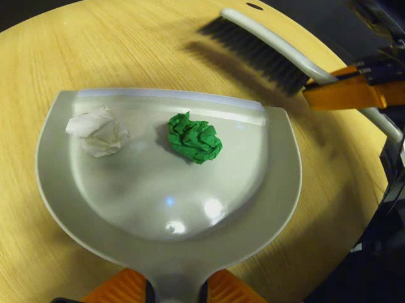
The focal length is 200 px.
How much is the width of the green wad seen at (x=194, y=137)?
[A] 1.0 in [B] 1.9 in
-> B
How far away from the viewer does the green wad seen at (x=194, y=137) sit?
[A] 2.8 in [B] 12.5 in [C] 5.9 in [D] 1.3 in
-> C
how far the green wad seen at (x=194, y=137) from the dustpan seen at (x=169, y=200)
[A] 15.2 in [B] 2.3 in [C] 8.1 in [D] 4.3 in
-> B
